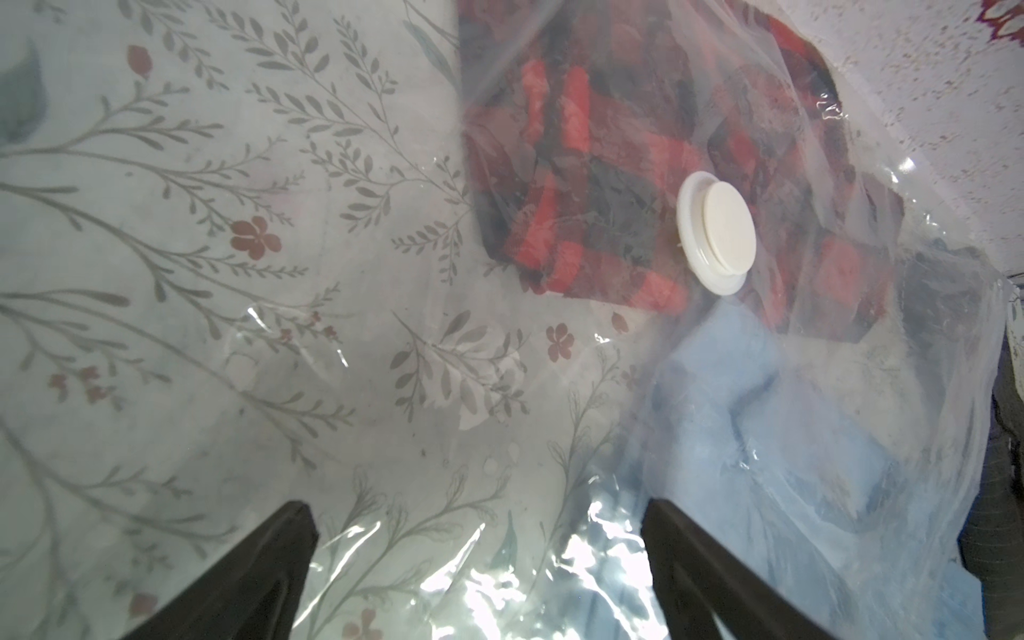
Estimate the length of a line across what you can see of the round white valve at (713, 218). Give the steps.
Real span ≈ 5.9 cm
Edge pixels: (705, 172), (728, 294)
Apparent span = √((728 - 705)² + (294 - 172)²) = 124 px
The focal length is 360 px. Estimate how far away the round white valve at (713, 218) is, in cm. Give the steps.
Depth = focal length × real span / apparent span = 360 × 5.9 / 124 = 17.1 cm
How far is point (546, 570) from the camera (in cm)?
13.8
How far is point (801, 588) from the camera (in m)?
0.185
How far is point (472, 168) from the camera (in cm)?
15.5
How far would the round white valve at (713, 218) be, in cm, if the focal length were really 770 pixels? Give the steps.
Depth = focal length × real span / apparent span = 770 × 5.9 / 124 = 36.6 cm
